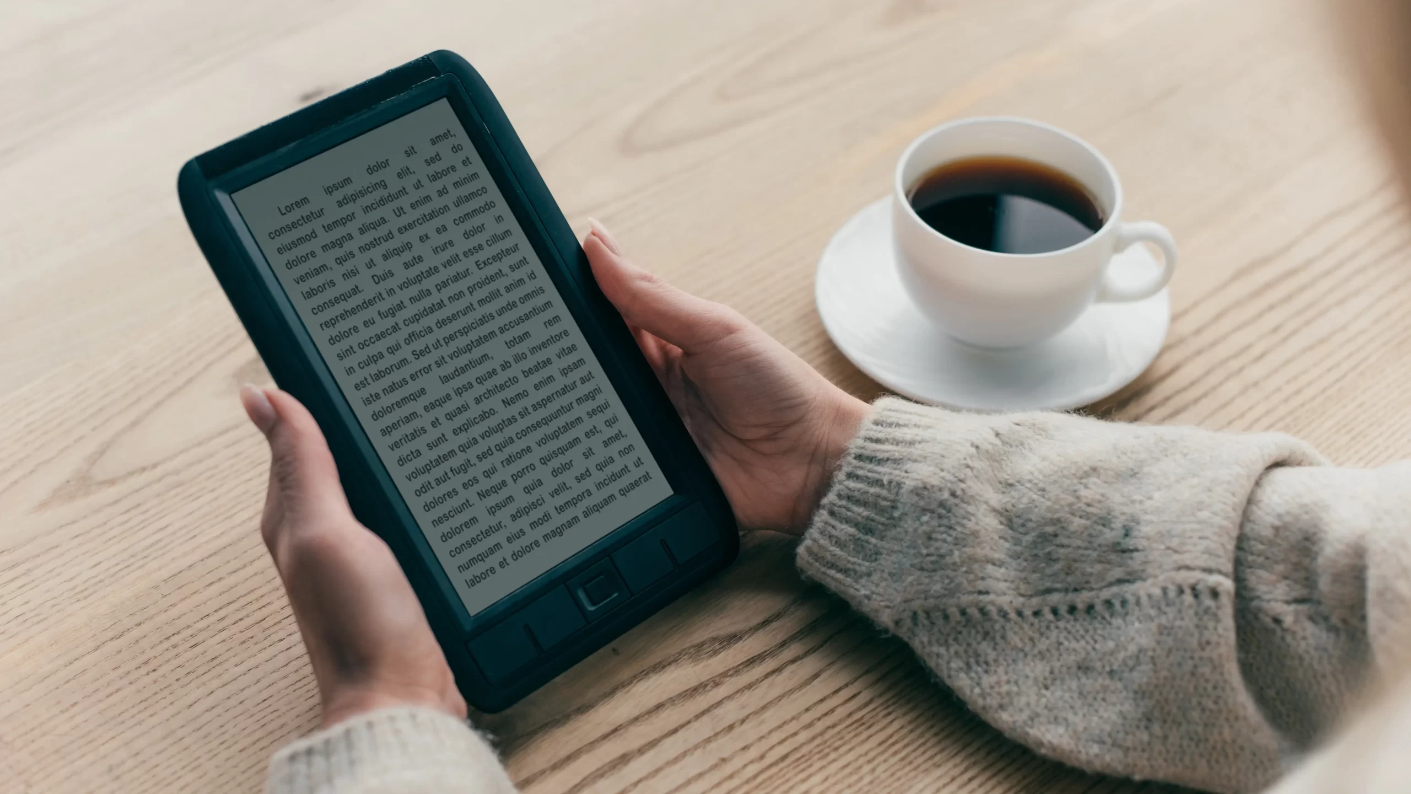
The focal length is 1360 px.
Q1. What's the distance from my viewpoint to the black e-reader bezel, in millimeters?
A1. Roughly 428 mm.

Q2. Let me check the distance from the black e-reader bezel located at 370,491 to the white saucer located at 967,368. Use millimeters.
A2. Roughly 233 mm.

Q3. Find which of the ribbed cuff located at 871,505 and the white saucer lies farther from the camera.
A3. The white saucer.

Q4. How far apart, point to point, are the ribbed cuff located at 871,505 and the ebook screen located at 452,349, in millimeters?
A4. Roughly 148 mm.

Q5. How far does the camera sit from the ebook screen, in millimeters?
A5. Roughly 446 mm.

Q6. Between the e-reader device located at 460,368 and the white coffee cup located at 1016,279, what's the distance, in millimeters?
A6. Roughly 199 mm.

